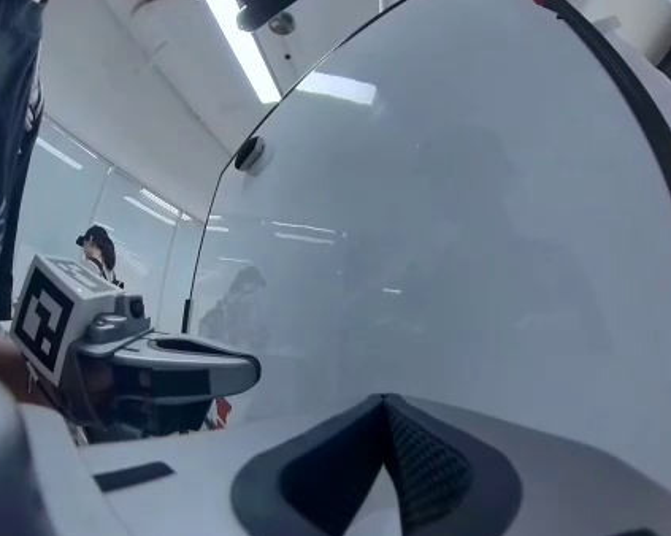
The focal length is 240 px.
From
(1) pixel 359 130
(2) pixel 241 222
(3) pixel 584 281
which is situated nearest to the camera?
(3) pixel 584 281

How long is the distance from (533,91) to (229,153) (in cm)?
417.5

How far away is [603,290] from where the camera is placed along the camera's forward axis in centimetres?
8.0

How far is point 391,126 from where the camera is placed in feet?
0.808

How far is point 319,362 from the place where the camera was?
0.247 m

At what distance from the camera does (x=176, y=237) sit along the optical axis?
3.028 meters

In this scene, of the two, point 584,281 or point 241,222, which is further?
point 241,222

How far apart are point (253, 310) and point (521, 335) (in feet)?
1.286

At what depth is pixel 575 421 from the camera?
7.5 centimetres

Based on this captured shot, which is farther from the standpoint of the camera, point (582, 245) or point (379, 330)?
point (379, 330)

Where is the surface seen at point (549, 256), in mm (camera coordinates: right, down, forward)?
(127, -9, 108)

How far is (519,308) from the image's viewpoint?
117 millimetres

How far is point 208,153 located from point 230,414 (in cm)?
374.7

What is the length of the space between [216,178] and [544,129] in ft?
13.197

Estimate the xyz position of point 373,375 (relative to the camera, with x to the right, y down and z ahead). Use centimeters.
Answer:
(3.0, 9.1, 19.0)

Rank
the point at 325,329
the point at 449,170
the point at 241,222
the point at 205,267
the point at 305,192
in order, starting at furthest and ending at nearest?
1. the point at 205,267
2. the point at 241,222
3. the point at 305,192
4. the point at 325,329
5. the point at 449,170

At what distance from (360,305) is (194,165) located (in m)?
3.742

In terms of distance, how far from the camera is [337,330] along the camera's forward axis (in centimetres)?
23.6

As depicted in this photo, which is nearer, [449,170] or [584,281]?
[584,281]

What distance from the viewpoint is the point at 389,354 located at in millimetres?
183

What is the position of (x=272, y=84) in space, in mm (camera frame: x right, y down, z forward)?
(-561, -1462, 1688)

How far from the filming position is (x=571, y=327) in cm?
9.1

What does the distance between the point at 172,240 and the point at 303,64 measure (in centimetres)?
259.2
